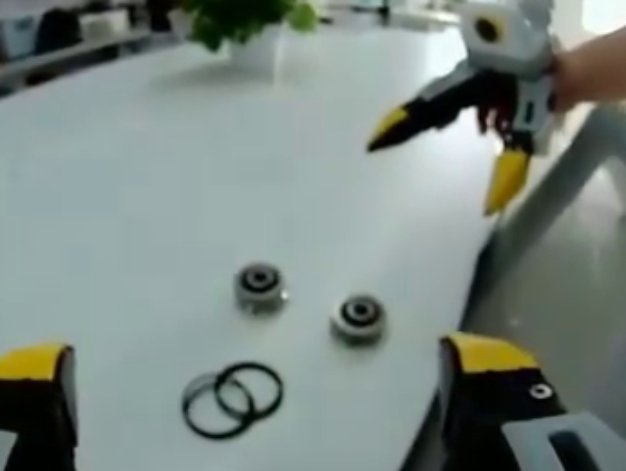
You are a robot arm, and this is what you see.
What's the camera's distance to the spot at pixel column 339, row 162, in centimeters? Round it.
51

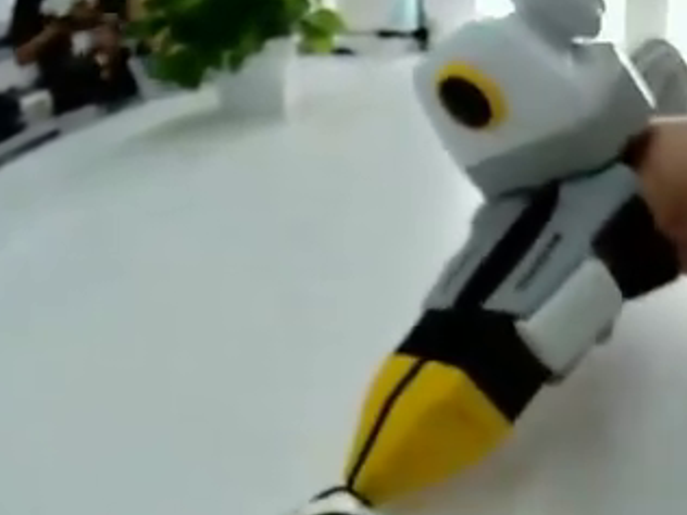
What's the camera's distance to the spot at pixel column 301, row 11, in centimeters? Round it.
66

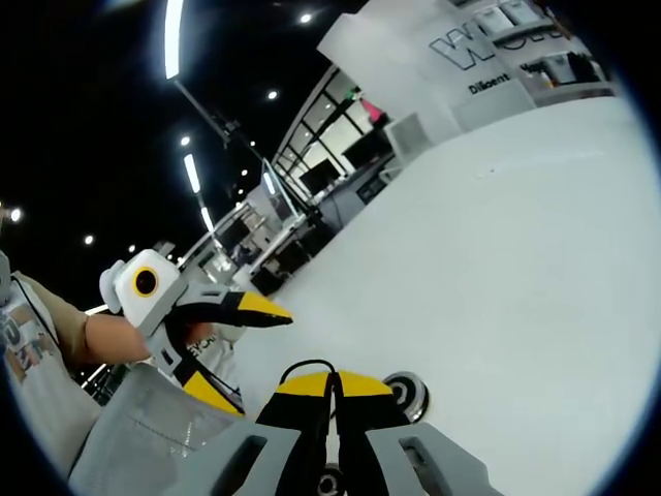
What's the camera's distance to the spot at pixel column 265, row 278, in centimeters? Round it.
369

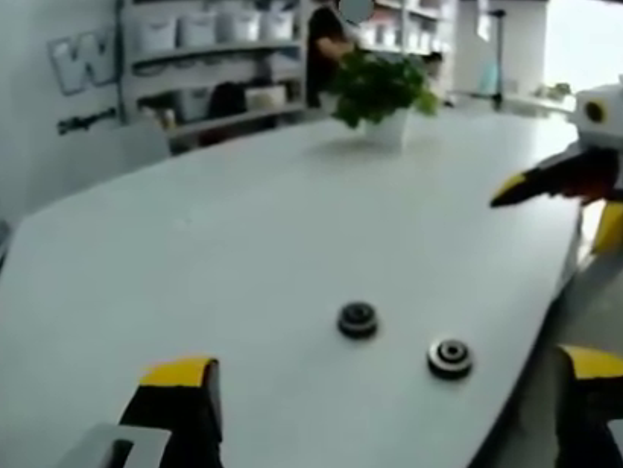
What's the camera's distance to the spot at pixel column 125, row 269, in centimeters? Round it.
48

